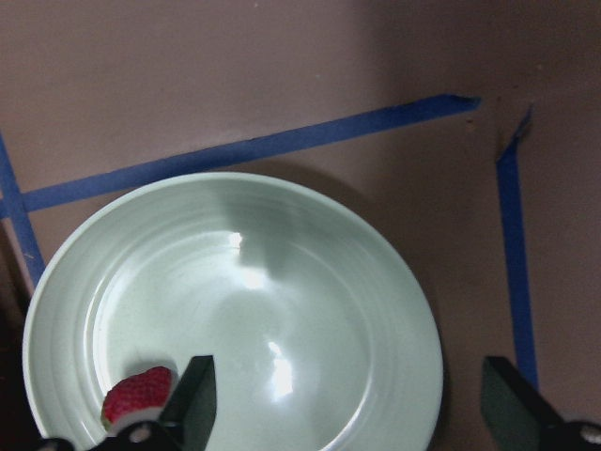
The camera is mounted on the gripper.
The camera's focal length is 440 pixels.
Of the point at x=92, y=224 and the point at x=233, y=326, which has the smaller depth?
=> the point at x=92, y=224
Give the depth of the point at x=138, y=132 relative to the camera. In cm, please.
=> approximately 20.7 centimetres
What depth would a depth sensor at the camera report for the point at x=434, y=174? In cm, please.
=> approximately 20.7 centimetres
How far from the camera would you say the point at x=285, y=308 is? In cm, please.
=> approximately 21.9 centimetres
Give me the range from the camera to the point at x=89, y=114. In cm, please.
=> approximately 20.6 centimetres
